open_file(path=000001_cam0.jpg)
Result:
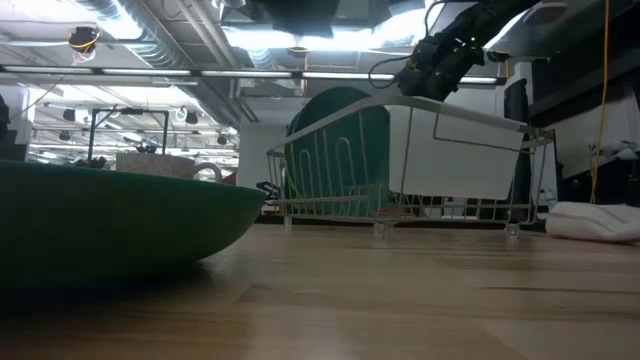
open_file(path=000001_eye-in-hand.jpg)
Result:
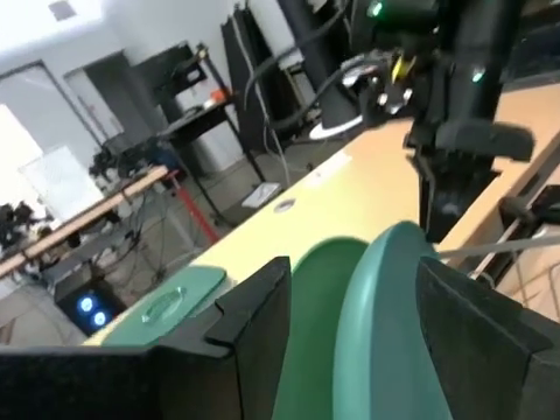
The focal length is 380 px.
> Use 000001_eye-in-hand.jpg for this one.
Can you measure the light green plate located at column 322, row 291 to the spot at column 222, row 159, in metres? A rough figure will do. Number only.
4.1
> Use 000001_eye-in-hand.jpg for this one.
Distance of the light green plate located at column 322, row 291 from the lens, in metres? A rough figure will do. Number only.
0.3
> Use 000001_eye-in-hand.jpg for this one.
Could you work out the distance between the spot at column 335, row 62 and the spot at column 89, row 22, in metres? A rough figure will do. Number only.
3.4
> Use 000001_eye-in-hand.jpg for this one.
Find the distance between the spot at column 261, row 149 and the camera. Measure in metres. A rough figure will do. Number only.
3.8
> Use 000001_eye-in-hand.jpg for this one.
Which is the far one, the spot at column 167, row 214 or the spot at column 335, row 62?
spot at column 167, row 214
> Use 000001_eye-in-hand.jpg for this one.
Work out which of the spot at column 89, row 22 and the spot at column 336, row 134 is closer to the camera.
spot at column 336, row 134
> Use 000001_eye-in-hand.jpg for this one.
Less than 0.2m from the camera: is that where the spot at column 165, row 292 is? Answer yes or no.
no
